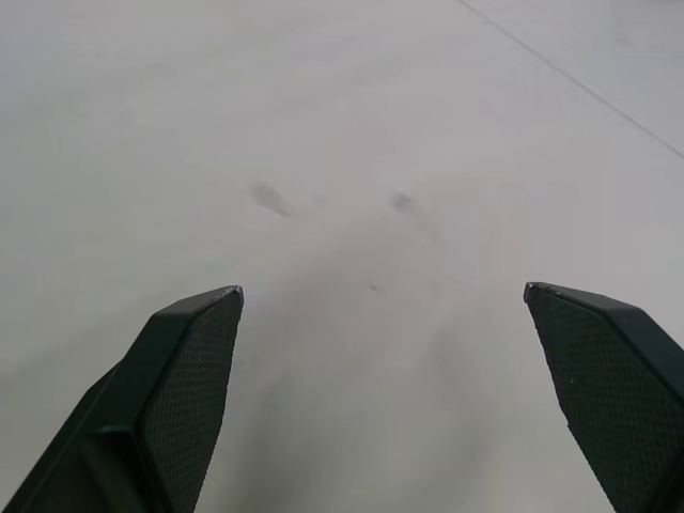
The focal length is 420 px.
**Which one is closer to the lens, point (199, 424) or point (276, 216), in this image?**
Point (199, 424).

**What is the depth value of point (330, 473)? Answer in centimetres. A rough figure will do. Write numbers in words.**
Ten centimetres.

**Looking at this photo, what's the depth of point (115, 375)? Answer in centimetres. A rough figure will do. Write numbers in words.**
Six centimetres.

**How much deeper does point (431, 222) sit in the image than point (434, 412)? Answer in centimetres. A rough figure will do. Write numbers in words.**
Five centimetres.

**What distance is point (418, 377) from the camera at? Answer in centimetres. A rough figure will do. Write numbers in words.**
Twelve centimetres.

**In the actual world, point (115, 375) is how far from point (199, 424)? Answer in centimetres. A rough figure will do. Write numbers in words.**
Two centimetres.

